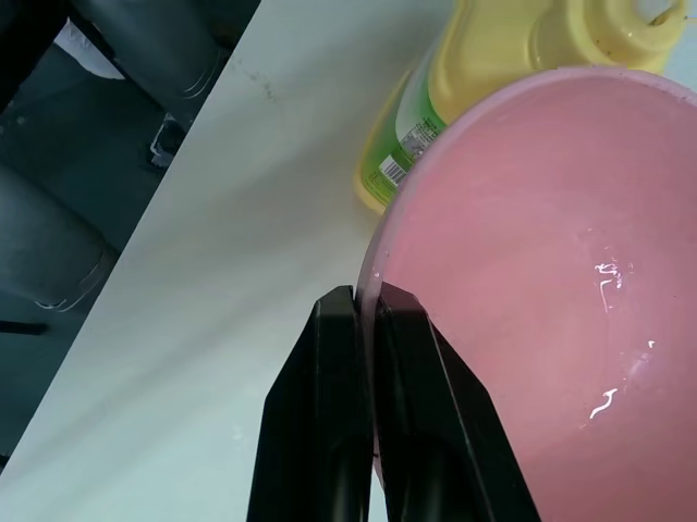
Estimate depth: the spot at pixel [292, 111]. Use centimetres. Round it. Answer in a sentence.
The spot at pixel [292, 111] has a depth from the camera of 30 cm.
Which sits further from the lens, the spot at pixel [98, 423] or the spot at pixel [400, 206]? Answer in a sentence.
Of the two, the spot at pixel [400, 206] and the spot at pixel [98, 423], the farther is the spot at pixel [98, 423].
Relative to the camera, is the spot at pixel [331, 382] nearer than the spot at pixel [259, 276]?
Yes
How much distance separates the camera from the spot at pixel [428, 376]? Use centimetres. Round it. Answer in a sentence.
The camera sees the spot at pixel [428, 376] at a depth of 7 cm.
Distance from camera to the spot at pixel [129, 75]: does it exceed 70 cm?
No
